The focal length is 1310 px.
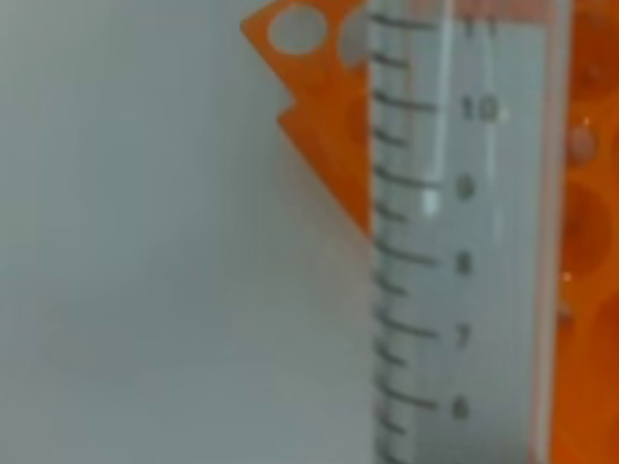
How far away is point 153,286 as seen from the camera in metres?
0.390

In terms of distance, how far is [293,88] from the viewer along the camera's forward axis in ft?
1.142

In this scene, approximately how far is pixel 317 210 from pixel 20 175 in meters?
0.094

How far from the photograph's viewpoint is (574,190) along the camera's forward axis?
328mm

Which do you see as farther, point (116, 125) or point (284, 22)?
point (116, 125)

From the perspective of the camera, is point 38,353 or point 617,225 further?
point 38,353

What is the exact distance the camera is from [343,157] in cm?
34.4

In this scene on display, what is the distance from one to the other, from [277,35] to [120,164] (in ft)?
0.246

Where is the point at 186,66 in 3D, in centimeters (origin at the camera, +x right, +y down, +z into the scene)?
(-3.9, -5.2, 42.0)

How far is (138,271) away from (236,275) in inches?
1.16

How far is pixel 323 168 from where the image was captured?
38.5 cm

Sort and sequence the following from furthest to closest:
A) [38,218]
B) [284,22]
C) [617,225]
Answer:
1. [38,218]
2. [284,22]
3. [617,225]

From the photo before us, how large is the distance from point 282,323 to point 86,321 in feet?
0.190

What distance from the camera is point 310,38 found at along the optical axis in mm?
369

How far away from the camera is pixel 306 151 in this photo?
1.283 ft

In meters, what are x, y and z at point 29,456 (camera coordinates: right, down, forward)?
(-0.077, 0.062, 0.373)

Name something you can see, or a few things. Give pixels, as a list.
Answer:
- tube (463,229)

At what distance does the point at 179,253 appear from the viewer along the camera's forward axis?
1.289 feet
